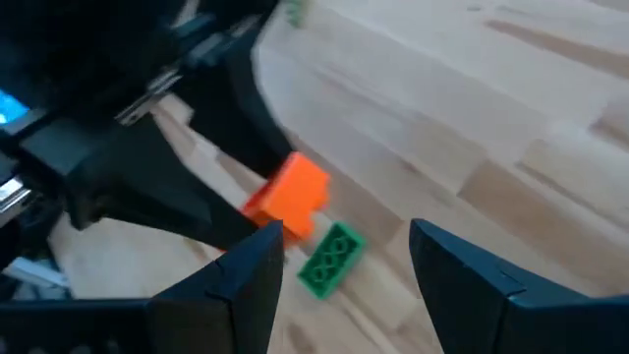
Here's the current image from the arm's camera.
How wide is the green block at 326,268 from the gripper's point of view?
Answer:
3cm
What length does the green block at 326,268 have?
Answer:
7cm
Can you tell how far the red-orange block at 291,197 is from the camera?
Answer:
16cm
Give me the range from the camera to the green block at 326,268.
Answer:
29cm
